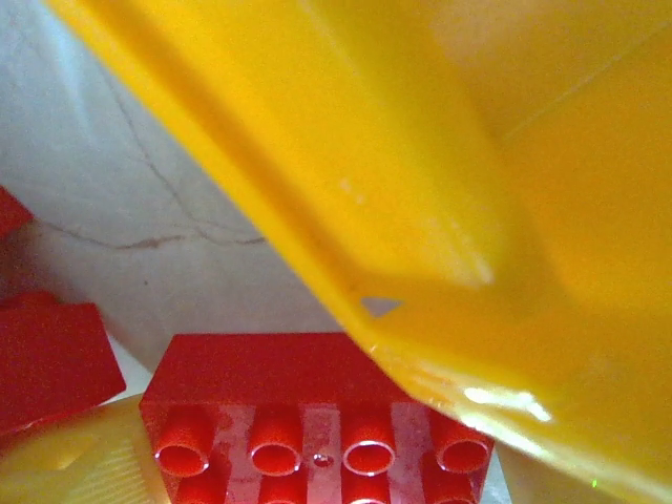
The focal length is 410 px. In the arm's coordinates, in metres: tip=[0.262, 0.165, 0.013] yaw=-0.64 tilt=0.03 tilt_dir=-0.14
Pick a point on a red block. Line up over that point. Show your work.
Red block: at (307, 424)
Where the gripper would land: (337, 409)
Error right in the image ~ -0.006 m
Error up in the image ~ 0.012 m (measured parallel to the ground, though from here the point appears below the landing spot)
Image right, in the arm's axes = (cos(yaw), sin(yaw)) = (cos(-0.64), sin(-0.64)) = (0.802, -0.597)
Image up, in the arm's axes = (-sin(yaw), cos(yaw)) = (0.597, 0.802)
Move = error right * image right + error up * image up = -0.006 * (0.802, -0.597) + 0.012 * (0.597, 0.802) = (0.002, 0.013) m
Target = tip + move = (0.262, 0.165) + (0.002, 0.013) = (0.264, 0.178) m
Length of the move = sqrt(0.002**2 + 0.013**2) = 0.013 m
Lined up before moving (within 0.02 m)? 0.013 < 0.02, so yes
